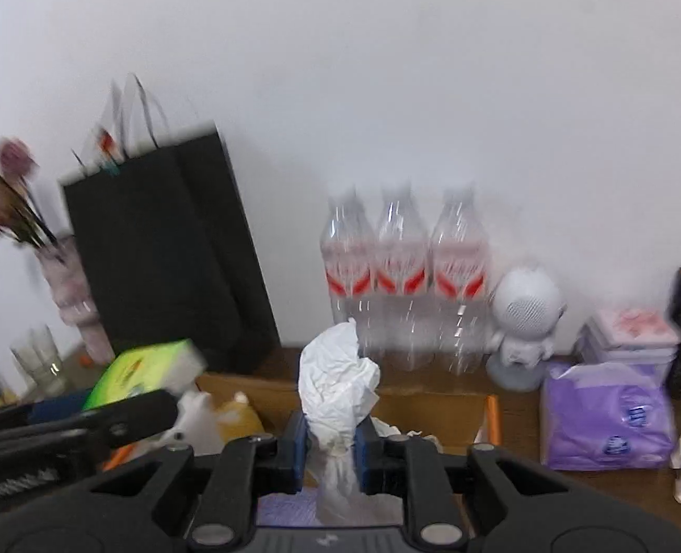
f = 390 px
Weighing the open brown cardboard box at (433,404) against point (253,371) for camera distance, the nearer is the open brown cardboard box at (433,404).
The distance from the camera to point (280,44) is 384 millimetres.
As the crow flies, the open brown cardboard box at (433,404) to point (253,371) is 274 millimetres.
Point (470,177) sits 393 millimetres from the camera.
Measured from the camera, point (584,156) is 340 millimetres away.
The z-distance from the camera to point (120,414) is 125 millimetres.
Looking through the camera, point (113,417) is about 121 millimetres away.
